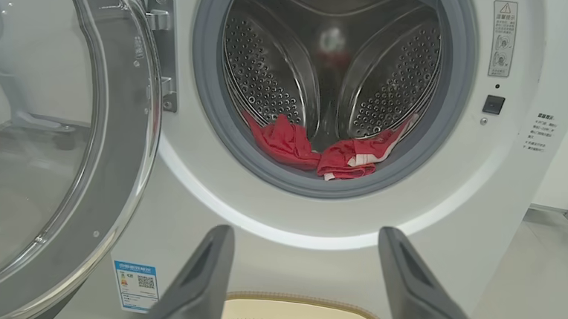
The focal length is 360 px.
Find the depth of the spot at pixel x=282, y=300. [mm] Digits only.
525
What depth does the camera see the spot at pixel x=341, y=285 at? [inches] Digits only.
21
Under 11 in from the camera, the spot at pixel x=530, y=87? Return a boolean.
False
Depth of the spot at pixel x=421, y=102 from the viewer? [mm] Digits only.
446
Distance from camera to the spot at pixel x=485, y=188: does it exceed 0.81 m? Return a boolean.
False
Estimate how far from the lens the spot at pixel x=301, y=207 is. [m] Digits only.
0.51
